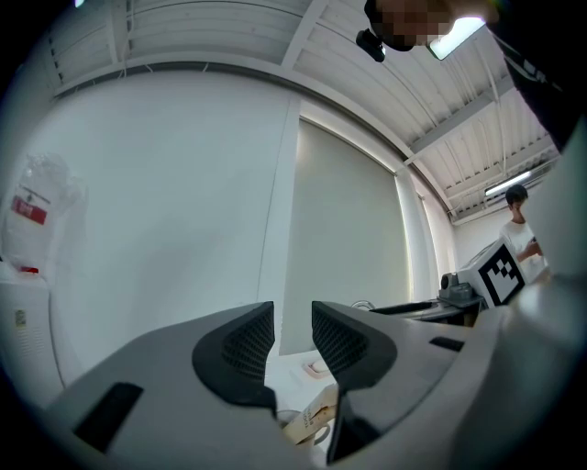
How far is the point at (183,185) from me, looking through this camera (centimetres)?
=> Looks like 43.6 centimetres.
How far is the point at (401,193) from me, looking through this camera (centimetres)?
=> Depth: 159.0 centimetres.
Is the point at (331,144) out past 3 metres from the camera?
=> No.
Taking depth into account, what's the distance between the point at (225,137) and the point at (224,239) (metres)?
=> roughly 0.523 metres
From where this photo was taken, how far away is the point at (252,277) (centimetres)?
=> I'd estimate 45.5 centimetres.
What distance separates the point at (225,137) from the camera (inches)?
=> Somewhere near 22.1 inches.
